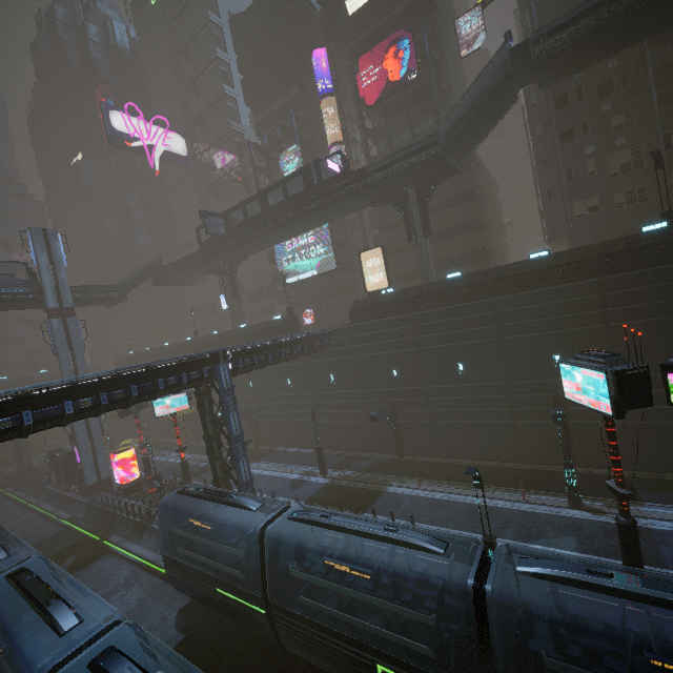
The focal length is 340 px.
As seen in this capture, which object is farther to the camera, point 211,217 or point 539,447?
point 211,217

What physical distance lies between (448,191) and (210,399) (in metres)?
29.8

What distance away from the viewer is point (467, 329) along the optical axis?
24.8 meters

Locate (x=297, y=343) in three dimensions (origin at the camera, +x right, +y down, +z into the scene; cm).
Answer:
(-315, 55, 2684)

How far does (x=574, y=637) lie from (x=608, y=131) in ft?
114

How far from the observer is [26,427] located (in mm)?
13266

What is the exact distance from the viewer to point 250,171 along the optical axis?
5812 cm

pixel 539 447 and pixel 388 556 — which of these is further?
pixel 539 447

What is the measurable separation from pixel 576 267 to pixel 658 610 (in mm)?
17235

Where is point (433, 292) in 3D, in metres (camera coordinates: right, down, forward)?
(7.57, -3.40, 26.19)

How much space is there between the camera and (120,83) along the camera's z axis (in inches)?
2842

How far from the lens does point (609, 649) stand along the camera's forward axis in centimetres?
828

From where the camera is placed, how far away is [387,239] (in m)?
38.6

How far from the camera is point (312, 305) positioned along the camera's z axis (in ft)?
150

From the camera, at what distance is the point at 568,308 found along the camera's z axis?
2116cm

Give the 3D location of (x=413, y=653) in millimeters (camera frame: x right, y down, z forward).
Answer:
(2399, 9841, 10445)

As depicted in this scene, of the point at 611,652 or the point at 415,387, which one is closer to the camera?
the point at 611,652

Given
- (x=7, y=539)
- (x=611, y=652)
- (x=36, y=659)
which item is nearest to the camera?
(x=611, y=652)

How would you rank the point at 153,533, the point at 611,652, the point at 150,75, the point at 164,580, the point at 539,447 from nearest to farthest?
the point at 611,652 → the point at 164,580 → the point at 539,447 → the point at 153,533 → the point at 150,75

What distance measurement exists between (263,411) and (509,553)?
28.1 metres

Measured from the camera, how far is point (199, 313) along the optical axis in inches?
2672

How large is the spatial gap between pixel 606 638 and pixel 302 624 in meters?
9.39

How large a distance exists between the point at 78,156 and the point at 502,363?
98160mm
